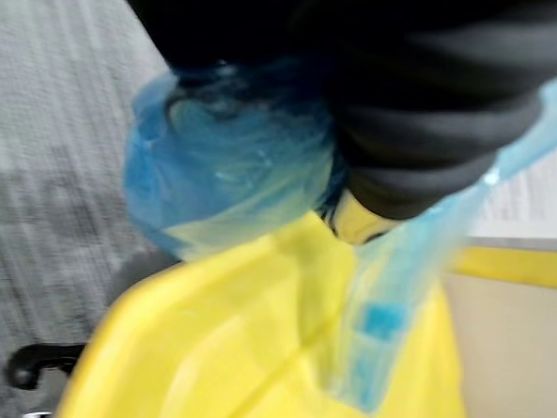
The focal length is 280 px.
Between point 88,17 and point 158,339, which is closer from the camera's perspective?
point 158,339

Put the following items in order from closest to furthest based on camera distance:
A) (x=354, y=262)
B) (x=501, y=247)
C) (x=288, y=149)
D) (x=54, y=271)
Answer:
(x=288, y=149) < (x=354, y=262) < (x=501, y=247) < (x=54, y=271)

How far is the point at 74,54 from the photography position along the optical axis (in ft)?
1.577

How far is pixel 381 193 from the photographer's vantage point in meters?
0.068

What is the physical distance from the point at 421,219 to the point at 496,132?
0.090 m

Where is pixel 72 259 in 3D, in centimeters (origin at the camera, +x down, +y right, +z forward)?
(7.9, -32.0, 45.6)

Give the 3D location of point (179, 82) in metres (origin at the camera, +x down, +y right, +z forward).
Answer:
(-0.037, -0.029, 0.086)

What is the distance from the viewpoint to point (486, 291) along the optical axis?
0.269 m

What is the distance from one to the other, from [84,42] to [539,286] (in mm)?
688

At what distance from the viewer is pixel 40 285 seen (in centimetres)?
43.6

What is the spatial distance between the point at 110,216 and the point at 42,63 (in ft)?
0.832

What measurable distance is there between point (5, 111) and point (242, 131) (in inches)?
20.91

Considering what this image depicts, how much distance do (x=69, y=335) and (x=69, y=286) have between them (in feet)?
0.249

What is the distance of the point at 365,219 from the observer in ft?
0.283

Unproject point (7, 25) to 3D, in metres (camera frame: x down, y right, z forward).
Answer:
(-0.274, -0.405, 0.442)

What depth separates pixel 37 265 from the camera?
0.436m

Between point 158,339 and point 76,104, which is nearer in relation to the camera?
point 158,339

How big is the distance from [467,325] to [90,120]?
606 mm

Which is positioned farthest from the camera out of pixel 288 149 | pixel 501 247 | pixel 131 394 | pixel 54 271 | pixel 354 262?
pixel 54 271

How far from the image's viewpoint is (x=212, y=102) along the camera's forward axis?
8.9 centimetres

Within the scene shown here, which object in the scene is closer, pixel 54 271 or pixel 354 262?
pixel 354 262

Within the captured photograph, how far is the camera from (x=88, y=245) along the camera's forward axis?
0.467m

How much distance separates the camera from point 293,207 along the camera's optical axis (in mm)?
113
